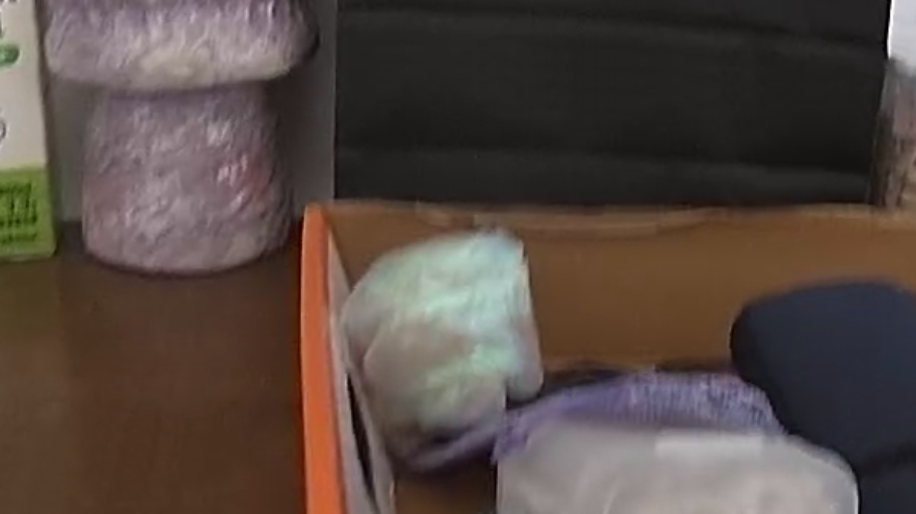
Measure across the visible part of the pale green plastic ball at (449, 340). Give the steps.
True span ≈ 6.0 cm
Edge pixels: (414, 244), (480, 423)
Span in pixels = sqrt((480 - 414)^2 + (423 - 244)^2) = 191 px
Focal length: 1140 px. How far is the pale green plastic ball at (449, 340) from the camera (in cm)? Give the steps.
Depth = focal length * true span / span in pixels = 1140 * 6.0 / 191 = 35.8 cm
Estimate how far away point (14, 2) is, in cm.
51.9
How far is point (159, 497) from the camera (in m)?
0.371
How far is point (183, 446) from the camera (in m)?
0.403
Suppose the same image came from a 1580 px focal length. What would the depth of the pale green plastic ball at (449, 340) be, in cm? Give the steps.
Depth = focal length * true span / span in pixels = 1580 * 6.0 / 191 = 49.6 cm
